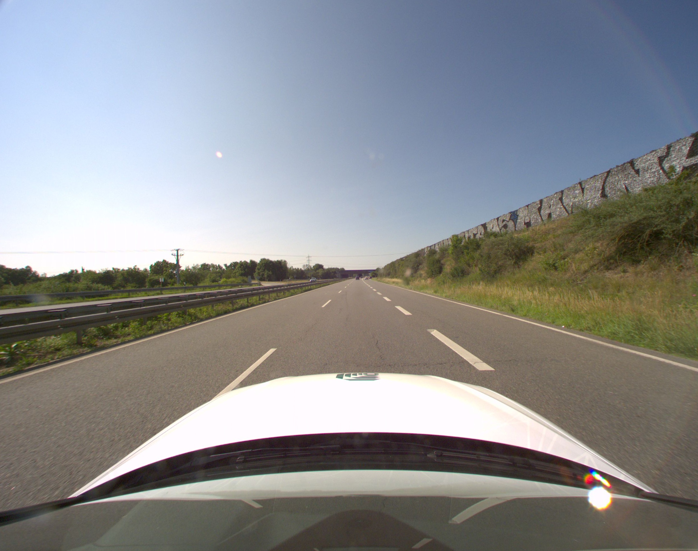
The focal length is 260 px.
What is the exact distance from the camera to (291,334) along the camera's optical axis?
713 centimetres

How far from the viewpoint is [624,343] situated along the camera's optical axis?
224 inches

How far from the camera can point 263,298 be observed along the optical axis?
65.6 ft

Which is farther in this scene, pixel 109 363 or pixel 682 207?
pixel 682 207

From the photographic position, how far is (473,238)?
29.5m

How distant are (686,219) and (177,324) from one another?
18.6 meters

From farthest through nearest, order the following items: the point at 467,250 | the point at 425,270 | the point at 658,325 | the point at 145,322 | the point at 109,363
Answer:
the point at 425,270, the point at 467,250, the point at 145,322, the point at 658,325, the point at 109,363

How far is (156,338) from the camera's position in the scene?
711 centimetres

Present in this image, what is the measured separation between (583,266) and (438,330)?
10.9 m

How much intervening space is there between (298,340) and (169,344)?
3156 millimetres

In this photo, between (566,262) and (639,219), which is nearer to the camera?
(639,219)

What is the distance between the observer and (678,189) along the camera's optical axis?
32.5 feet

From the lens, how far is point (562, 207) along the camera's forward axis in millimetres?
19005

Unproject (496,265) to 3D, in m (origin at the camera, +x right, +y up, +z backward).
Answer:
(10.71, 0.63, -19.59)

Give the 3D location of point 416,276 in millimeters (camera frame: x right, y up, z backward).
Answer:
(10768, -380, -45185)

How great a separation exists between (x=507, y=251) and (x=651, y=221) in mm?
9409

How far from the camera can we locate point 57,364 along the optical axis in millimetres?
4998

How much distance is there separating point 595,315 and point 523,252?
547 inches

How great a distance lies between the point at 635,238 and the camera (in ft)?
35.4

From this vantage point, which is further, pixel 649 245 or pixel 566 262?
pixel 566 262

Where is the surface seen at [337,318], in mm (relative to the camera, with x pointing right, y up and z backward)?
(-607, -1625, -9590)

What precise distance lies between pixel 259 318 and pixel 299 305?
183 inches

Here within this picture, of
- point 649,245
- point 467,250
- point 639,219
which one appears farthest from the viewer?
point 467,250
